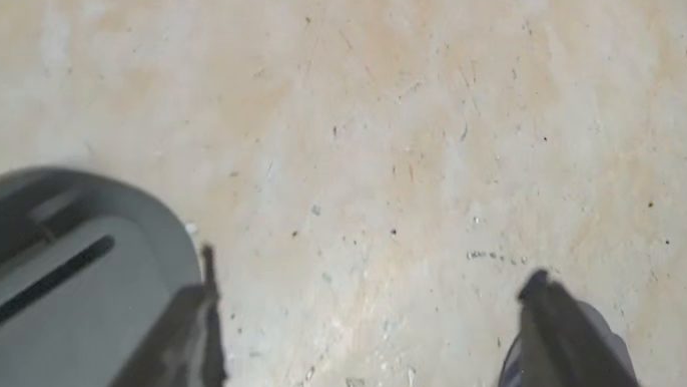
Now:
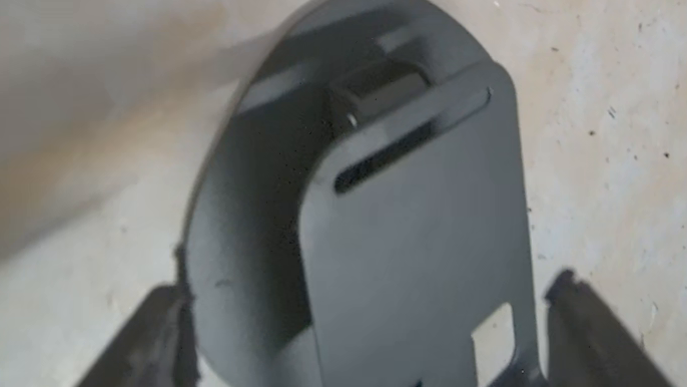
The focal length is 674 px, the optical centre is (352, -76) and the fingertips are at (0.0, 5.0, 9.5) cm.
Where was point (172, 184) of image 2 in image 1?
out of view
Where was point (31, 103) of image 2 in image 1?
out of view
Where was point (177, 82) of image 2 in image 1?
out of view
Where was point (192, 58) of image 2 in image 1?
out of view
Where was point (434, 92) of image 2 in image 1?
[50, 250]
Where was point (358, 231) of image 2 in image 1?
out of view
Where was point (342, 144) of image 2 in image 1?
out of view
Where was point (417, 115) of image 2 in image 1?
[31, 274]
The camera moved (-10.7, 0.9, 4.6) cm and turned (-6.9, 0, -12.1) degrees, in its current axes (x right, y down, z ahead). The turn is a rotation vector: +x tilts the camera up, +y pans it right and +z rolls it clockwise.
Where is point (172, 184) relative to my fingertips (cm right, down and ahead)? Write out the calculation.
Match in image 1: out of view, so can't triangulate
Depth ~ 12.1 cm
Right of the camera ~ -3.2 cm
Down from the camera ~ 4.4 cm
From the fingertips = (right, down, depth) - fingertips = (-3.2, 4.4, 12.1) - (0.0, 5.0, 9.5) = (-3.2, -0.6, 2.6) cm
Between the fingers? no
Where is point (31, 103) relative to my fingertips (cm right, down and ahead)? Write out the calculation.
Match in image 1: out of view, so can't triangulate
Depth ~ 10.7 cm
Right of the camera = (x - centre x) * depth / focal length = (31 - 352) * 10.7 / 674 = -5.1 cm
Down from the camera = (y - centre y) * depth / focal length = (103 - (-76)) * 10.7 / 674 = 2.8 cm
From the fingertips = (right, down, depth) - fingertips = (-5.1, 2.8, 10.7) - (0.0, 5.0, 9.5) = (-5.1, -2.2, 1.2) cm
Between the fingers? no
